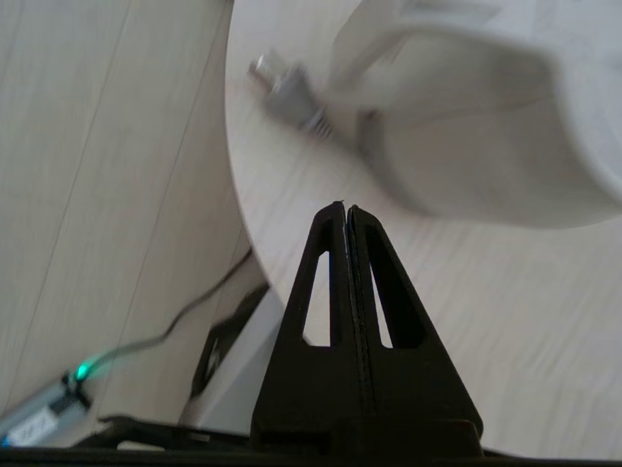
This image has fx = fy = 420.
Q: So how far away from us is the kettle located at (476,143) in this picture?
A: around 223 millimeters
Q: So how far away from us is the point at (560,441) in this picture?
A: around 399 millimeters
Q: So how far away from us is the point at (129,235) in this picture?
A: around 1027 millimeters
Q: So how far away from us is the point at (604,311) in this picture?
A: around 403 millimeters
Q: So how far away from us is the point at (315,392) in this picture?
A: around 76 millimeters
